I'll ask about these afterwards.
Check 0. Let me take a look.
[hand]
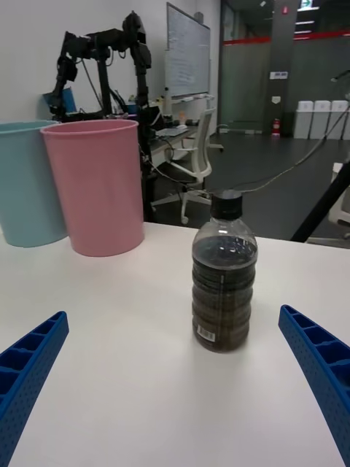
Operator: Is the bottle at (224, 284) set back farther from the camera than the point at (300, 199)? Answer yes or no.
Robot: no
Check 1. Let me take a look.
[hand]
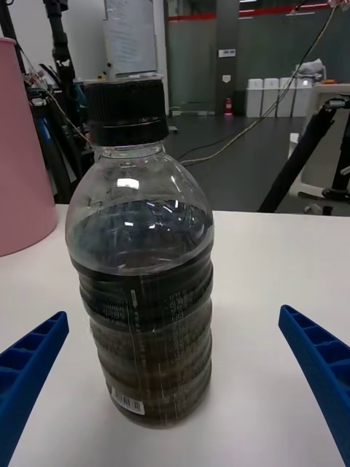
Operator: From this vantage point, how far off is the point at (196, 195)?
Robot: 11.9 cm
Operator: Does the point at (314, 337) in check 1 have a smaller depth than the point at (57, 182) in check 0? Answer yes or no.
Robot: yes
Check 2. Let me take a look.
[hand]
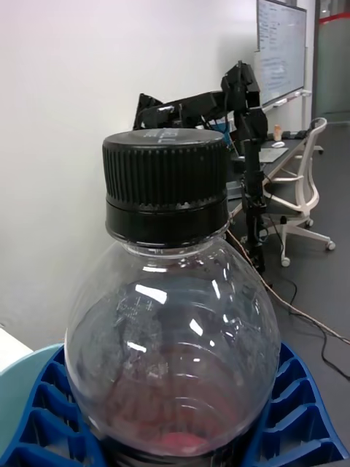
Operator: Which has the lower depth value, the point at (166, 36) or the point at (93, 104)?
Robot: the point at (93, 104)
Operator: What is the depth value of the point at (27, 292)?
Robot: 145.4 cm
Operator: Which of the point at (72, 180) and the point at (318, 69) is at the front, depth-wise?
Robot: the point at (72, 180)
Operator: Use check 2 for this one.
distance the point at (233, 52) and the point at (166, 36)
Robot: 110.8 cm
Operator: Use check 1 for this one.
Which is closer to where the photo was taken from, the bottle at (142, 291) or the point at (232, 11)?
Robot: the bottle at (142, 291)
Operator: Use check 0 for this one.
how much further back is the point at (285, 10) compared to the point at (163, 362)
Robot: 481.3 cm
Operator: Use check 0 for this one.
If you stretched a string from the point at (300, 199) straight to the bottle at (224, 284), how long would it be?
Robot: 303.8 cm
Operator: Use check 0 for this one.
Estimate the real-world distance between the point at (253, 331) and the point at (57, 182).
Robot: 38.9 cm
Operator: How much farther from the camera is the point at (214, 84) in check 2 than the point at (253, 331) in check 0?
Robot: 223.2 cm
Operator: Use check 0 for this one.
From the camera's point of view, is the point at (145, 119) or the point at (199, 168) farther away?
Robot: the point at (199, 168)
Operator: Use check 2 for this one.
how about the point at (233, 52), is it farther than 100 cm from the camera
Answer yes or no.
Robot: yes
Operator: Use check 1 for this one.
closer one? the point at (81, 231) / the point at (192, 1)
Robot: the point at (81, 231)
